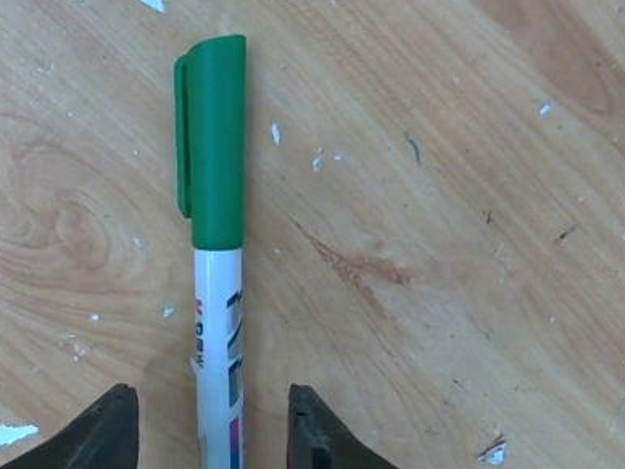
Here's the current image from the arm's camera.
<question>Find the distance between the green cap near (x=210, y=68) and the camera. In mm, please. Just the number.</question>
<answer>135</answer>
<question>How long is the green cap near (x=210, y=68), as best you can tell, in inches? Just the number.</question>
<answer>1.6</answer>
